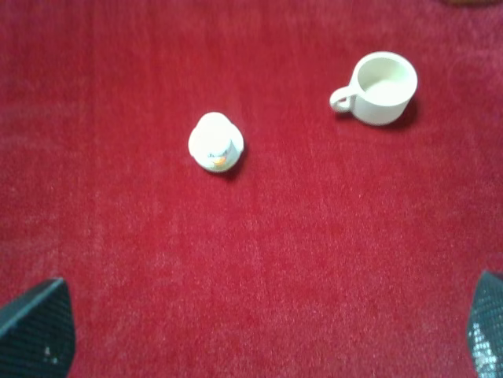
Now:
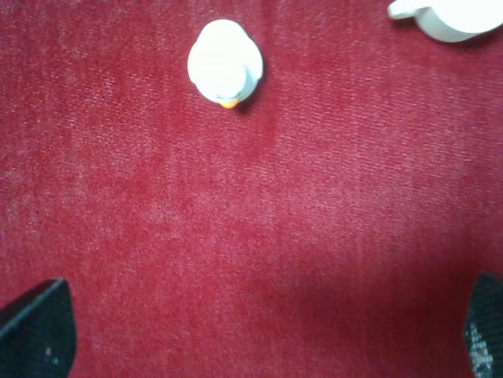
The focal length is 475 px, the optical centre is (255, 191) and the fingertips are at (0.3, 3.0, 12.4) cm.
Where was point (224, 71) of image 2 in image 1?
[215, 135]
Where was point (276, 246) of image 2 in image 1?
[264, 285]
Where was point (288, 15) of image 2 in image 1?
[260, 115]
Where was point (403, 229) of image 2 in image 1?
[373, 264]
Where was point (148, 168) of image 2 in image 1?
[155, 224]
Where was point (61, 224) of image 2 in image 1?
[78, 274]
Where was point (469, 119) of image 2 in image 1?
[407, 177]
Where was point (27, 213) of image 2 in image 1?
[50, 266]
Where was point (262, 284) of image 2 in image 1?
[254, 321]
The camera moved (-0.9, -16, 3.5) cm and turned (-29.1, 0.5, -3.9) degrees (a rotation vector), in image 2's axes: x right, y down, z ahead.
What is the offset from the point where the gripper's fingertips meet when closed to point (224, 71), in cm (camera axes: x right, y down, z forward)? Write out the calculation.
Same point in image 1: (215, 135)
Lens distortion: small
With the camera's turn undone = (215, 135) rotated by (29.1, -0.5, 3.9) degrees = (216, -156)
Shift in y = -156 - 71 = -227 px
Pixels from centre = -156 - 191 = -347 px
Depth = (focal length · move down - pixels from centre · move ahead) / shift = (475 · (-16) - (-347) · 3.5) / (-227) = (-7600 - (-1214.5)) / (-227) = -6385.5 / (-227) = 28.1 cm
Right of the camera = (x - centre x) · depth / focal length = (224 - 255) · 28.1 / 475 = -1.8 cm
Down from the camera = (y - centre y) · depth / focal length = (71 - 191) · 28.1 / 475 = -7.1 cm
Offset = (right, down, depth) - fingertips = (-1.8, -7.1, 28.1) - (0.3, 3.0, 12.4) = (-2.1, -10.1, 15.7) cm
Between the fingers? no
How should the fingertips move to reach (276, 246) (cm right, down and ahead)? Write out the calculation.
Same point in image 1: (264, 285)
Lens distortion: small
With the camera's turn undone = (264, 285) rotated by (29.1, -0.5, 3.9) degrees = (262, 38)
Shift in y = 38 - 246 = -208 px
Pixels from centre = 38 - 191 = -153 px
Depth = (focal length · move down - pixels from centre · move ahead) / shift = (475 · (-16) - (-153) · 3.5) / (-208) = (-7600 - (-535.5)) / (-208) = -7064.5 / (-208) = 34.0 cm
Right of the camera = (x - centre x) · depth / focal length = (276 - 255) · 34.0 / 475 = 1.5 cm
Down from the camera = (y - centre y) · depth / focal length = (246 - 191) · 34.0 / 475 = 3.9 cm
Offset = (right, down, depth) - fingertips = (1.5, 3.9, 34.0) - (0.3, 3.0, 12.4) = (1.2, 0.9, 21.6) cm
Between the fingers? no
